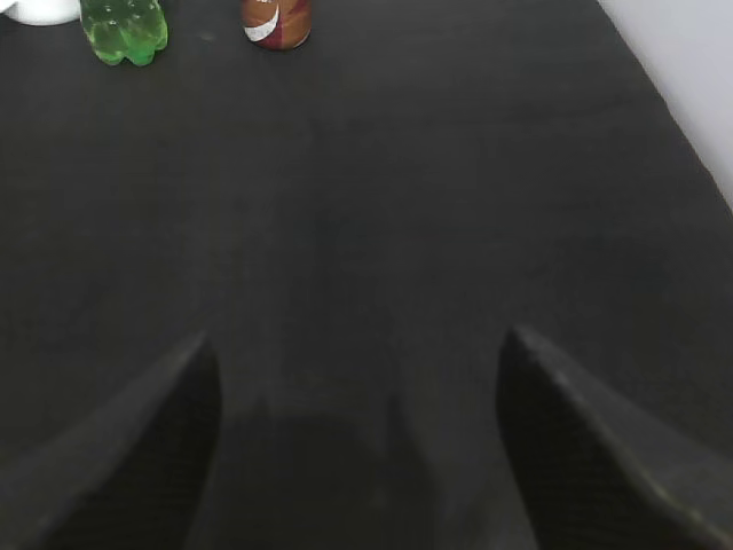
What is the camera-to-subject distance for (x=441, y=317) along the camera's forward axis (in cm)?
30.2

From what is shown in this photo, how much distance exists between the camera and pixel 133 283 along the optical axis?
0.311 metres

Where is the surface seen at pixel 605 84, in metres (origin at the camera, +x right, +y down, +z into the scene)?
(0.174, -0.125, 0.417)

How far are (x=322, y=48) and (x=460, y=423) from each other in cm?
30.2

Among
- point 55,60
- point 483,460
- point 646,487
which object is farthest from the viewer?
point 55,60

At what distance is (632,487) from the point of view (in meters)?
0.070

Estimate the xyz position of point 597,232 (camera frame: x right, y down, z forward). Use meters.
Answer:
(0.136, -0.013, 0.337)

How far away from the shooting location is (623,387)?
0.924 feet

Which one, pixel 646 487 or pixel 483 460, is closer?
pixel 646 487

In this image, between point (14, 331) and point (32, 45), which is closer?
point (14, 331)

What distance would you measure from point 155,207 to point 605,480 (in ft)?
1.038

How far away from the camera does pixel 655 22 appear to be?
0.443m

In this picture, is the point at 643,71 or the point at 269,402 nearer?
the point at 269,402

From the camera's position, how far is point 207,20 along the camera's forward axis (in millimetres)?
453

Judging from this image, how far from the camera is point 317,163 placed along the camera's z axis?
1.201ft

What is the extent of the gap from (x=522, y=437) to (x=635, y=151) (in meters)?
0.329

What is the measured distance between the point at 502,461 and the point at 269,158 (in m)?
0.229

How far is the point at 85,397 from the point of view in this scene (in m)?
0.273

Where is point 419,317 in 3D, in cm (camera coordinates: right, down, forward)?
(2.7, 3.4, 30.2)

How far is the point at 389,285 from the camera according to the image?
1.027 feet

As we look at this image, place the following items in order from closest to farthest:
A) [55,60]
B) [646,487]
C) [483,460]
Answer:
[646,487]
[483,460]
[55,60]

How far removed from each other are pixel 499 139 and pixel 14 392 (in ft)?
1.039

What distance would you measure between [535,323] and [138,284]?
0.217 metres
